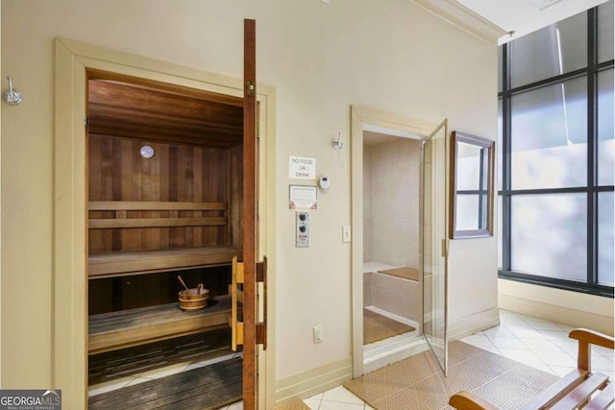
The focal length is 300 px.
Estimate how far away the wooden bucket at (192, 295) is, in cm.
263.5
